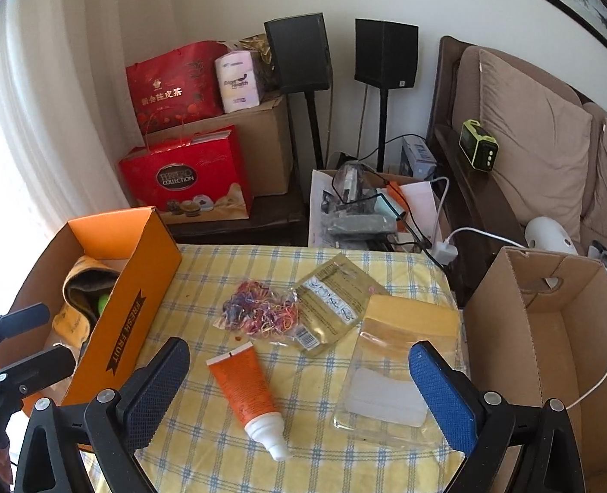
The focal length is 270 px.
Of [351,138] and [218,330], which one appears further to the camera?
[351,138]

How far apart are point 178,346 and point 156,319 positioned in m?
0.25

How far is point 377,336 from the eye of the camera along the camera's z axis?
0.698 feet

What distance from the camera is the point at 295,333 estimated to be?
26.9cm

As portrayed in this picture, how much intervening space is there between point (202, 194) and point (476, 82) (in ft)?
2.90

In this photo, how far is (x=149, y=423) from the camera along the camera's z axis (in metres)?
0.06

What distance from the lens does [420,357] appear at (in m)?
0.09

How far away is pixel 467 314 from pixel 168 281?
43.4 cm

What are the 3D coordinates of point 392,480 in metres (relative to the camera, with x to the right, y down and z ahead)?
(0.079, 0.202, 0.154)

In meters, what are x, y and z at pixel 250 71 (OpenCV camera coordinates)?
(-0.129, -0.442, 0.551)

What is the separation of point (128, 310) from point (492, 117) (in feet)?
3.02

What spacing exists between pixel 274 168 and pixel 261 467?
2.201 ft

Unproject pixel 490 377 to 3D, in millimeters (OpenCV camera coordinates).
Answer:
(224, 151, 228)

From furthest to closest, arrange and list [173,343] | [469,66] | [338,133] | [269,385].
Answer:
1. [338,133]
2. [469,66]
3. [269,385]
4. [173,343]

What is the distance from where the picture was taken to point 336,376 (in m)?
0.23

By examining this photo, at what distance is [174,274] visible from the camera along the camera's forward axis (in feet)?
1.12

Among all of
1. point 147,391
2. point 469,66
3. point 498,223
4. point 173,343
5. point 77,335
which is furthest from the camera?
point 469,66

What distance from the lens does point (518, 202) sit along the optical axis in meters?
0.58

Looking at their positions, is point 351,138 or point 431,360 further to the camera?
point 351,138

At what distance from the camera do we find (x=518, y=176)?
0.56 metres

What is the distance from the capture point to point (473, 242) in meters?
0.44

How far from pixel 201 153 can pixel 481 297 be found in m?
0.61
